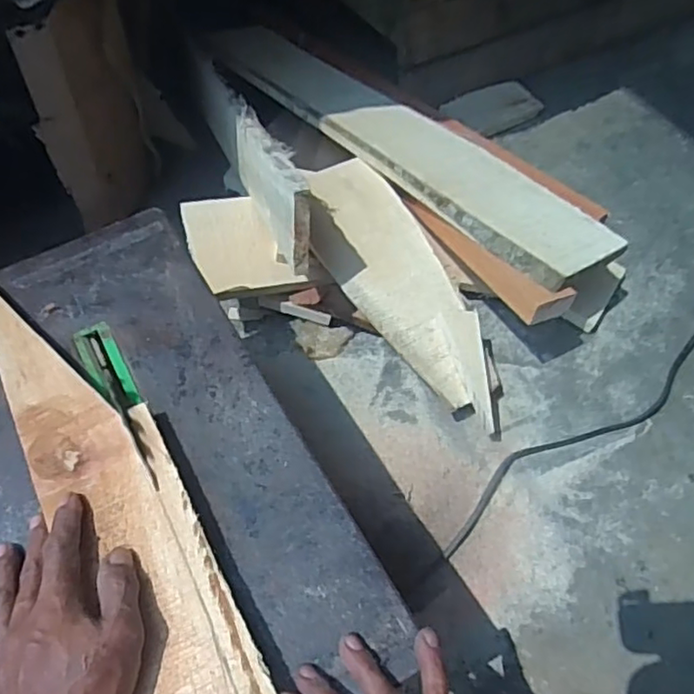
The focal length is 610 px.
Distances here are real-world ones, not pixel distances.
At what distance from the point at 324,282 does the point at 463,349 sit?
0.635 ft

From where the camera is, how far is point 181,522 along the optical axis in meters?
0.41

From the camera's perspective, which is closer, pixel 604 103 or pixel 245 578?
pixel 245 578

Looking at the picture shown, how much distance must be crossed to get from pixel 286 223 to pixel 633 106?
2.366 ft

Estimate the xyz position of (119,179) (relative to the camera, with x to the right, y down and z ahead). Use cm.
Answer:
(-35.1, -25.4, 95.5)

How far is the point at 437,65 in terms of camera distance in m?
1.05

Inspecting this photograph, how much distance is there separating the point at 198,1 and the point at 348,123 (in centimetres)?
55.6

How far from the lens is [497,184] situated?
0.82 metres

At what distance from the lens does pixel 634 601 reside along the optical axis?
2.033ft

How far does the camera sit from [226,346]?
0.53 m

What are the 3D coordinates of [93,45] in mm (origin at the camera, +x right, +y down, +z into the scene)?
(-316, -370, 789)

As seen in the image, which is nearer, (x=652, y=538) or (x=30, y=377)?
(x=30, y=377)

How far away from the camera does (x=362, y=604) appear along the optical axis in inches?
15.61

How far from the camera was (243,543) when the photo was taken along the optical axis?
424 mm

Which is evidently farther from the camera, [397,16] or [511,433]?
[397,16]

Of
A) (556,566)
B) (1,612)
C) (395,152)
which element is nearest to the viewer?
(1,612)

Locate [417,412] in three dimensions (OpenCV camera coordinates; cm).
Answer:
(8.7, 8.4, 75.7)

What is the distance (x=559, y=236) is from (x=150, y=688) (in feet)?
2.10

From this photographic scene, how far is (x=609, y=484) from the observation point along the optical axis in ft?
2.28

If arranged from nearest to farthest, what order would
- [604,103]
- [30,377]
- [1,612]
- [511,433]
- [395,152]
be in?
[1,612]
[30,377]
[511,433]
[395,152]
[604,103]

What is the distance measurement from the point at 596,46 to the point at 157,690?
1.23 meters

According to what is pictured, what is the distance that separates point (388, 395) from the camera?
2.543 ft

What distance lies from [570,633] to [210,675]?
1.348 feet
